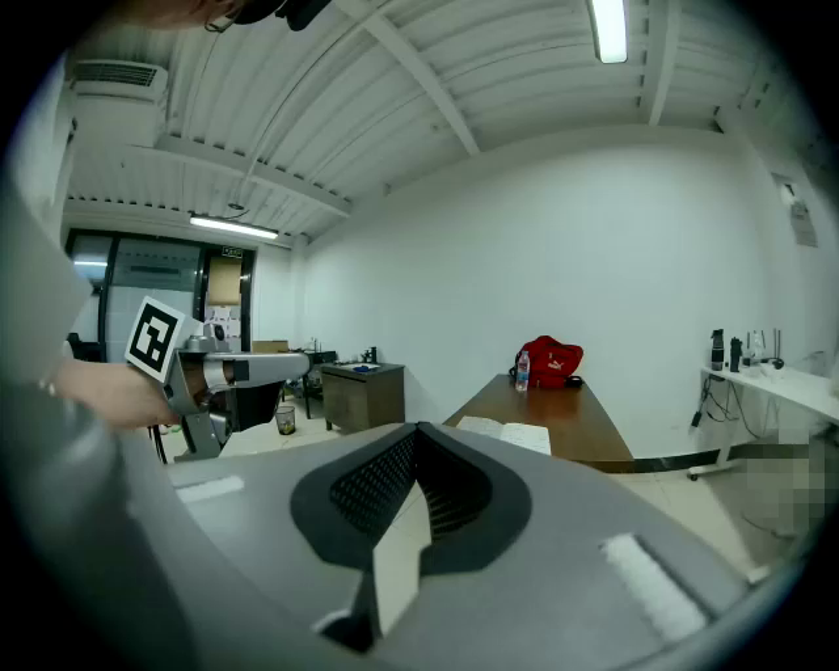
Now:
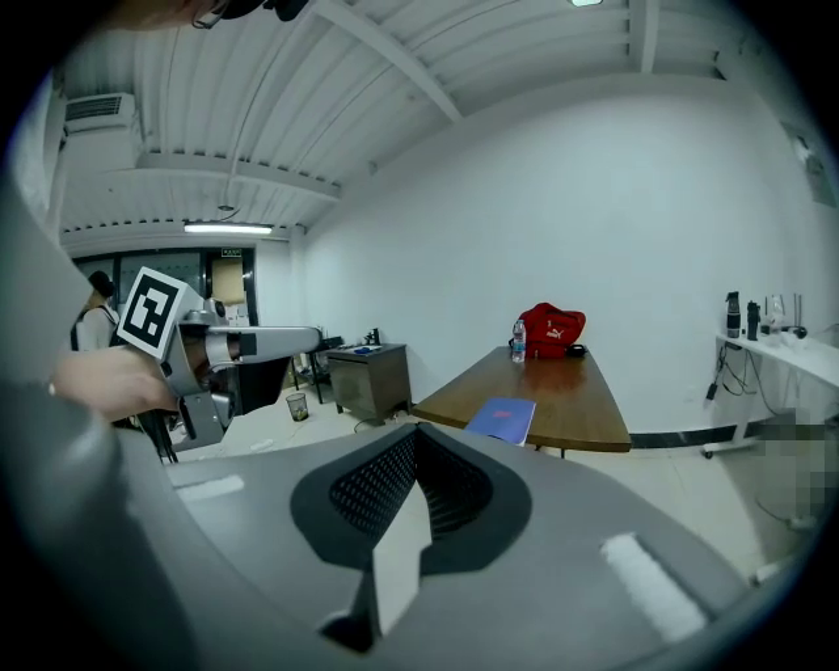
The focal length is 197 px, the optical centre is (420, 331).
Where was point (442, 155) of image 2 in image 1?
[456, 186]
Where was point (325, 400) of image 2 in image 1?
[314, 415]
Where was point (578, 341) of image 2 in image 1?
[576, 373]
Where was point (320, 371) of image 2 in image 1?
[310, 384]
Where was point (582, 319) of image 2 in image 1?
[580, 352]
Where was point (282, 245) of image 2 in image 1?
[284, 252]
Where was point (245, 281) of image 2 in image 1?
[242, 283]
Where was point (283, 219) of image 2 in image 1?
[289, 226]
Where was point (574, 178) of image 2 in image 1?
[579, 222]
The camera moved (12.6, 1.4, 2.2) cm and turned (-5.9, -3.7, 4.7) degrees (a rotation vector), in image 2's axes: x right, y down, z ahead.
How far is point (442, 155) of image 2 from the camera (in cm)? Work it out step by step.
Match in image 1: (456, 186)
Lens distortion: too large to triangulate
Depth ≈ 139.9 cm
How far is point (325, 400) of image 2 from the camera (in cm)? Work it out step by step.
Match in image 1: (314, 415)
Lens distortion: too large to triangulate
Depth ≈ 249.8 cm
